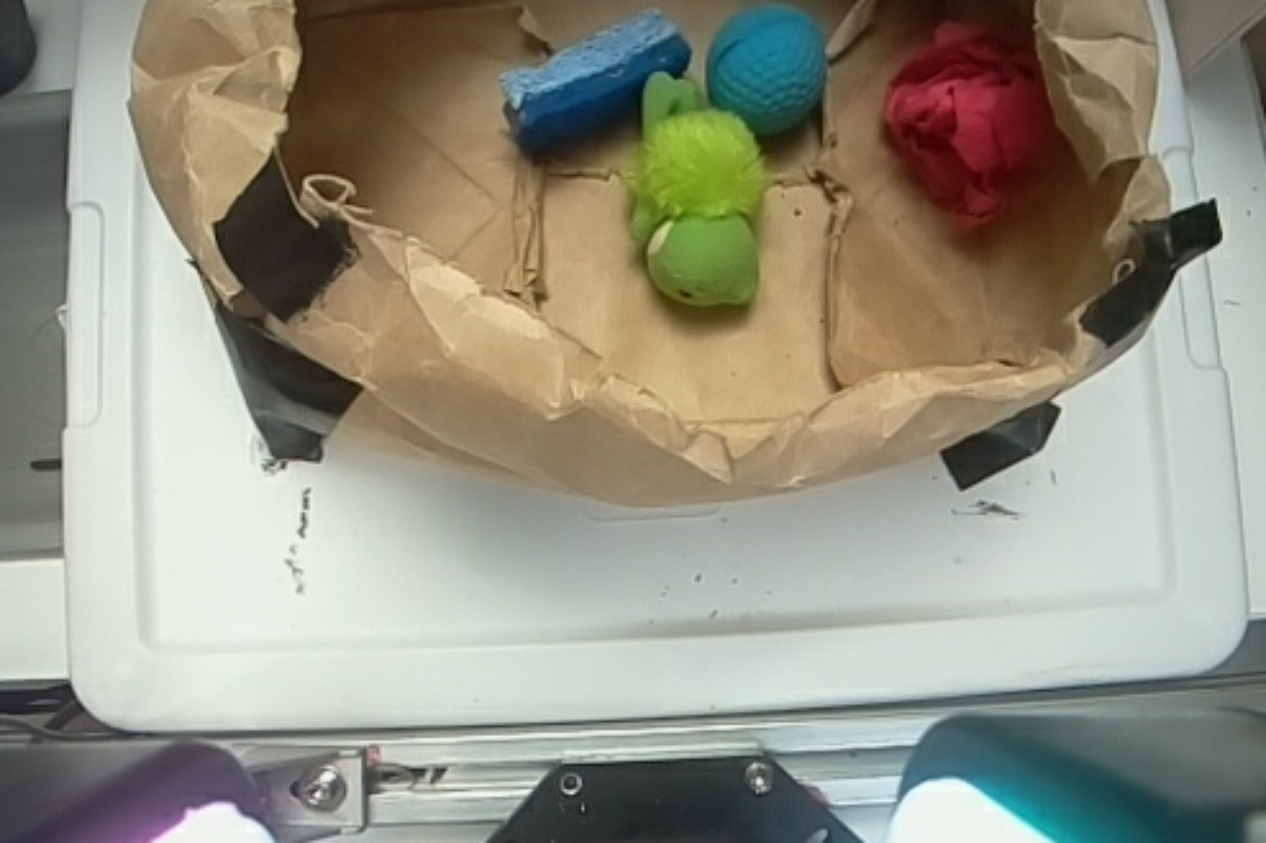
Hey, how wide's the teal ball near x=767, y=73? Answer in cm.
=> 3.9 centimeters.
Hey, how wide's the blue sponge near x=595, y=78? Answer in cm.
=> 2.8 centimeters.
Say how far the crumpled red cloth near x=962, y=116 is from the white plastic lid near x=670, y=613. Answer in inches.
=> 7.0 inches.
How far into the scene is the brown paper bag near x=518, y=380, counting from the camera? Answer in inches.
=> 6.7 inches.
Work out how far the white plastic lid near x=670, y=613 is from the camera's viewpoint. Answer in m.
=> 0.285 meters.
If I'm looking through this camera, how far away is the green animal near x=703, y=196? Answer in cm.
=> 26.4 centimeters.
